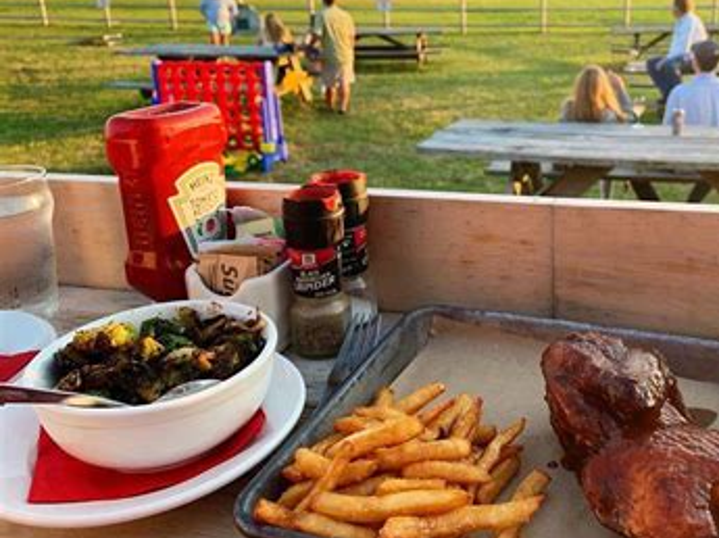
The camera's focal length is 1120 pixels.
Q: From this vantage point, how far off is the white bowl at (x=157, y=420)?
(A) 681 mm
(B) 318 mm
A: (A) 681 mm
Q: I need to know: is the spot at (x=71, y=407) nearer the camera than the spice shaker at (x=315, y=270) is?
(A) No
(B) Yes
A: (B) Yes
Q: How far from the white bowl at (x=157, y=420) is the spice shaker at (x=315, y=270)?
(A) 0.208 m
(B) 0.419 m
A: (A) 0.208 m
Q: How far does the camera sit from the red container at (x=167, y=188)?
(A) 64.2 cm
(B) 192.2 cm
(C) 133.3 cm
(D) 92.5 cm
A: (D) 92.5 cm
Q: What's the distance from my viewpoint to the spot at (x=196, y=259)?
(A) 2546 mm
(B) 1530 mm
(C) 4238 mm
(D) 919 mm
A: (D) 919 mm
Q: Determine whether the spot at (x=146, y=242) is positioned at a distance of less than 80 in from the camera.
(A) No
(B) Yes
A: (B) Yes
